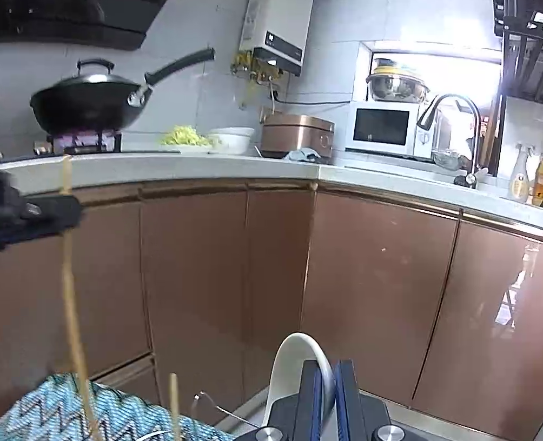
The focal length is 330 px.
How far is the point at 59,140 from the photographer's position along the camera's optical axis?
660 millimetres

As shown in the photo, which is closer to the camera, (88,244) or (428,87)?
(88,244)

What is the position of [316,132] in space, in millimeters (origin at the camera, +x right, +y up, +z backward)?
(178, 380, -1383)

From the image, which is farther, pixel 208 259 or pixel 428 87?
pixel 428 87

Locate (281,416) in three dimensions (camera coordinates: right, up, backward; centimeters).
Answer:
(0.1, -5.3, -8.0)

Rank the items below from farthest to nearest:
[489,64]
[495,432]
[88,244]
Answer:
1. [489,64]
2. [495,432]
3. [88,244]

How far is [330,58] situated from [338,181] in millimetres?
925

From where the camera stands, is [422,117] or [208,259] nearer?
[208,259]

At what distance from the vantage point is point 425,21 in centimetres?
125.4

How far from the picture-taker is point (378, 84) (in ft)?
4.493

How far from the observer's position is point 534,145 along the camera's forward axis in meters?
1.016

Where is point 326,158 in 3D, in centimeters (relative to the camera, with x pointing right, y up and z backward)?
(23.6, 28.3, -145.7)

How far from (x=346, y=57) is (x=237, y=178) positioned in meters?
1.132

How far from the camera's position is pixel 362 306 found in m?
0.963

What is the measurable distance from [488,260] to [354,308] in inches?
17.24

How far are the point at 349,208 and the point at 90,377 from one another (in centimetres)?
79.9

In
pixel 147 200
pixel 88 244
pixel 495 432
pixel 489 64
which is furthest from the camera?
pixel 489 64

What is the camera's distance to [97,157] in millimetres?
469

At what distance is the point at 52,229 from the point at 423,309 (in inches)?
36.13

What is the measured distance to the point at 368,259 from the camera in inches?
36.99

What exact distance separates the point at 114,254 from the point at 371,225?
0.686 m

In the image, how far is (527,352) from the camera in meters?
0.655

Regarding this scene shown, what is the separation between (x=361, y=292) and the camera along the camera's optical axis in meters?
0.961
